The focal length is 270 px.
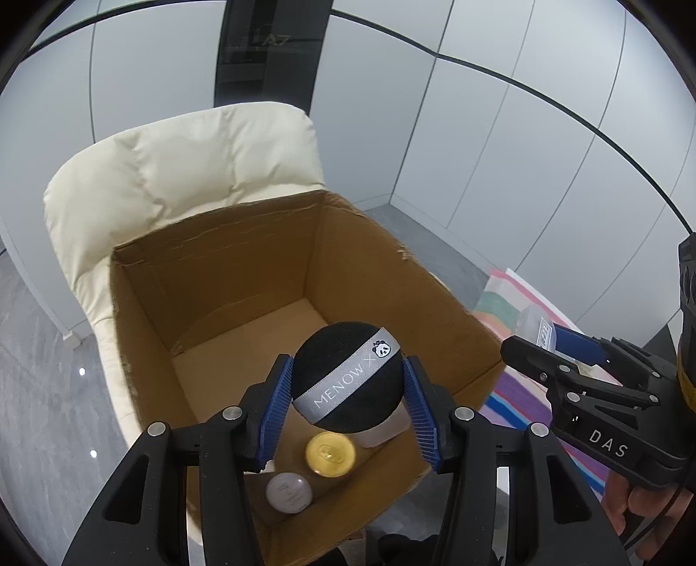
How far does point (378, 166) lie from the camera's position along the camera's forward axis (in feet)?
4.404

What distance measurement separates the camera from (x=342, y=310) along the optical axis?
0.406 metres

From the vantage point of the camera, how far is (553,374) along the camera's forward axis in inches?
3.97

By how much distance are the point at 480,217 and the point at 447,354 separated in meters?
1.262

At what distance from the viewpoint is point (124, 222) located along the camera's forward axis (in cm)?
27.5

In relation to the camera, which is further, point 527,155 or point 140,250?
point 527,155

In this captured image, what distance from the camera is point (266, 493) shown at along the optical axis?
0.815ft

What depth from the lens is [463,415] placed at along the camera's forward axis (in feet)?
0.244

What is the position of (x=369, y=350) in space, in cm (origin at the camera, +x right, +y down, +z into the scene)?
(1.1, 2.5, 11.9)

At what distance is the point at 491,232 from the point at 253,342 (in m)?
1.327

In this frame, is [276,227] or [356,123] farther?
[356,123]

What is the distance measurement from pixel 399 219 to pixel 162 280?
1.484 m

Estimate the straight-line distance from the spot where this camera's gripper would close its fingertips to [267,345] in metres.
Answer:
0.299

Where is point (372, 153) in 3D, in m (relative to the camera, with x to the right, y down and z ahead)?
(0.138, -0.724, 1.229)

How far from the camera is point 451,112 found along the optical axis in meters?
1.083

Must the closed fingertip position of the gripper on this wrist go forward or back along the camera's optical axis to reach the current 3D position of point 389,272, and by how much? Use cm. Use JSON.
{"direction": "forward", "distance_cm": 17.1}

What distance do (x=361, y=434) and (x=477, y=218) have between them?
1323 millimetres

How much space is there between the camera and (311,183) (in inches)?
18.95

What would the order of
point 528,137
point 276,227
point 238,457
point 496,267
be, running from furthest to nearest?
1. point 496,267
2. point 528,137
3. point 276,227
4. point 238,457

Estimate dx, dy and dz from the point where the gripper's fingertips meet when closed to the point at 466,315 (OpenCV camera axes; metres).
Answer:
(0.118, -0.014, 0.111)

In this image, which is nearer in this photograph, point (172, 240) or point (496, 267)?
point (172, 240)

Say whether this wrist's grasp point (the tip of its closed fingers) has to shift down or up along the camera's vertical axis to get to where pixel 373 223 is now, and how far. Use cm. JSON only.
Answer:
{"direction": "up", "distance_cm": 11.5}

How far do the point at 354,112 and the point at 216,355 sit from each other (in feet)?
3.551

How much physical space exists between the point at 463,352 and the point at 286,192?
40.1 centimetres

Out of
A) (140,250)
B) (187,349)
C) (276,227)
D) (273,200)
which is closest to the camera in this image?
(140,250)

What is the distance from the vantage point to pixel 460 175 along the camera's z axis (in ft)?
4.055

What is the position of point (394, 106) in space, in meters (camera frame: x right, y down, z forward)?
(0.241, -0.928, 1.070)
